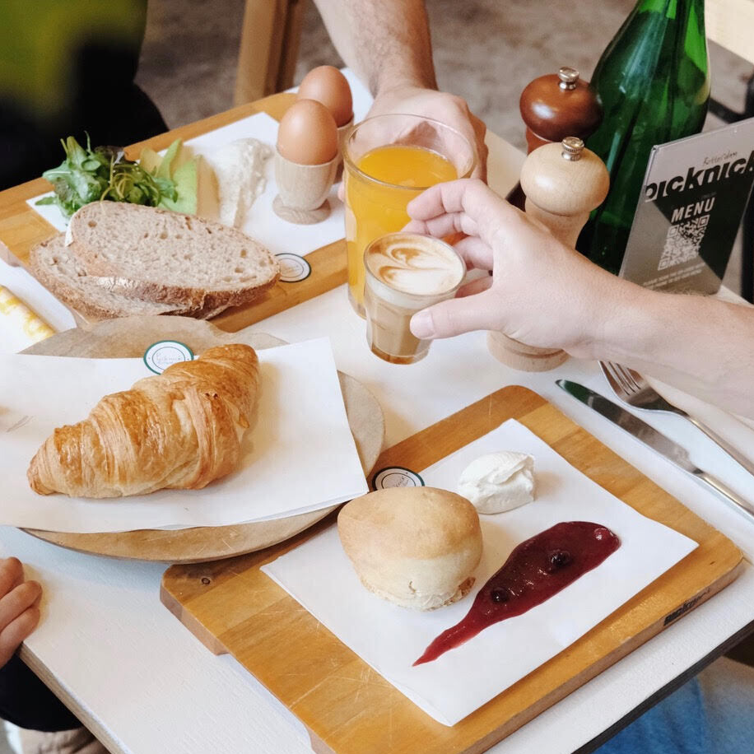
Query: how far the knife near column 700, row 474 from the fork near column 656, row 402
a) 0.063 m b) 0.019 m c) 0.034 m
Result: a)
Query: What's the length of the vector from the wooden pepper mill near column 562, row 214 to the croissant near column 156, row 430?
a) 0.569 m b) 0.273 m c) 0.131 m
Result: b)
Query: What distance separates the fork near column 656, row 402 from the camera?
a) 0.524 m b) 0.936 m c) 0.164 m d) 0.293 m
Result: b)
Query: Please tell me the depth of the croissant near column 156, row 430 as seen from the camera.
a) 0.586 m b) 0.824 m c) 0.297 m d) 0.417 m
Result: b)
